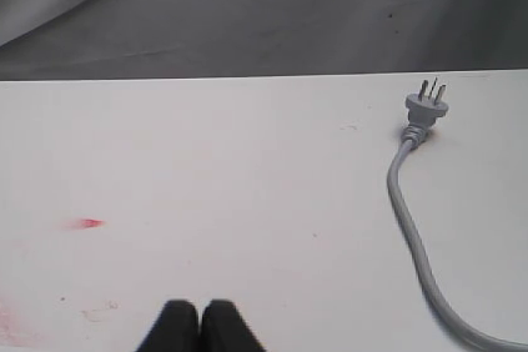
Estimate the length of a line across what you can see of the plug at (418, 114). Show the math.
Real size ≈ 5.6 cm
Edges: (403, 133), (443, 84)
Size in pixels = √((443 - 403)² + (133 - 84)²) = 63 px
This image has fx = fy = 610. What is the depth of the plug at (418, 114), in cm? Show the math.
Distance from the camera = focal length × real size / size in pixels = 610 × 5.6 / 63 = 54.2 cm
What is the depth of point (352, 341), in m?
0.342
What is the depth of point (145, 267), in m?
0.417
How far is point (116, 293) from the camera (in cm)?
39.7
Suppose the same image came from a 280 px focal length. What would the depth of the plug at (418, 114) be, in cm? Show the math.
Distance from the camera = focal length × real size / size in pixels = 280 × 5.6 / 63 = 24.9 cm
